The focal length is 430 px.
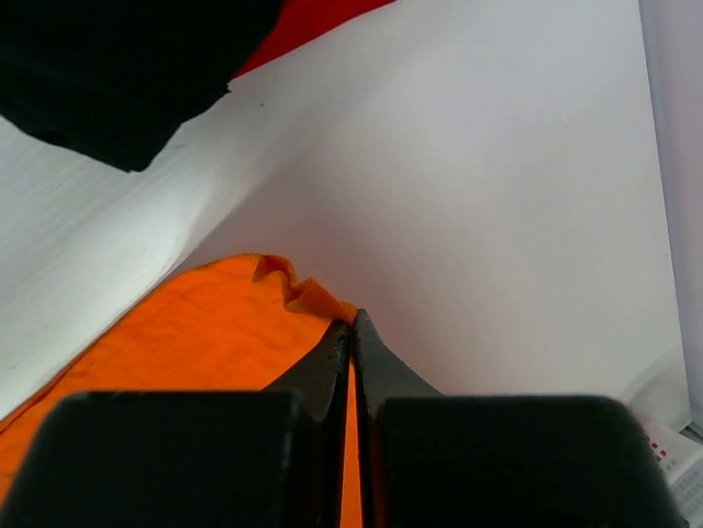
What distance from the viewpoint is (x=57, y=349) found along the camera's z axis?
27.6 centimetres

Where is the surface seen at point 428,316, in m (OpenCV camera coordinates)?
(0.067, 0.044, 0.389)

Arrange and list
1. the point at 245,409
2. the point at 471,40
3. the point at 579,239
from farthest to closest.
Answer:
the point at 579,239 > the point at 471,40 > the point at 245,409

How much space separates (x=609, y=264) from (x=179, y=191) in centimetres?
42.8

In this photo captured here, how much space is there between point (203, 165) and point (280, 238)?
0.07 metres

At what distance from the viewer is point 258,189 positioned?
0.28m

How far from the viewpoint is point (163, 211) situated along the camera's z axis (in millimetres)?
262

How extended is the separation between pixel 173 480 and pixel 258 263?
27.5 cm

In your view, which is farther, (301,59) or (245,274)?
(245,274)

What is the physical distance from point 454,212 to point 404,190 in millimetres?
52

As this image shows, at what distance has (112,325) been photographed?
0.28 m

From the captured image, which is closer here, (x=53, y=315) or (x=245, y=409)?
(x=245, y=409)

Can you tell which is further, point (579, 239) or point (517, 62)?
point (579, 239)

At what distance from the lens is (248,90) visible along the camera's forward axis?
25.0 centimetres

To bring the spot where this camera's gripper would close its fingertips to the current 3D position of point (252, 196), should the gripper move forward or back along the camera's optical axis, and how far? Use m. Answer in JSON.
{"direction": "forward", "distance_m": 0.129}

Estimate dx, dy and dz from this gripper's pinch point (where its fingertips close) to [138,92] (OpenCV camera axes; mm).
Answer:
(-98, -98, 47)

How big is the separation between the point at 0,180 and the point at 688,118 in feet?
1.63

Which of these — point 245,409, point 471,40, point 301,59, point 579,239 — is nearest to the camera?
point 245,409

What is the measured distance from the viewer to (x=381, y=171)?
12.03 inches

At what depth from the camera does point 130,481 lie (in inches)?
1.21

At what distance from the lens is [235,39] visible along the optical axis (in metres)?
0.20

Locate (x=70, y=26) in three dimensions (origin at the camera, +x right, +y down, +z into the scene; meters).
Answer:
(-0.120, -0.101, 0.179)

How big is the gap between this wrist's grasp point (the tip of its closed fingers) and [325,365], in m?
0.05

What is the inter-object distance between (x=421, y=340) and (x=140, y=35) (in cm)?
31.3

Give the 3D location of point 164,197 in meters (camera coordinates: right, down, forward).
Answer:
(-0.116, -0.042, 0.259)

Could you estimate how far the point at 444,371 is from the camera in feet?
1.42

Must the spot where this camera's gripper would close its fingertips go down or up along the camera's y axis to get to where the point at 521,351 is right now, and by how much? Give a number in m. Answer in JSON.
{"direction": "down", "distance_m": 0.074}
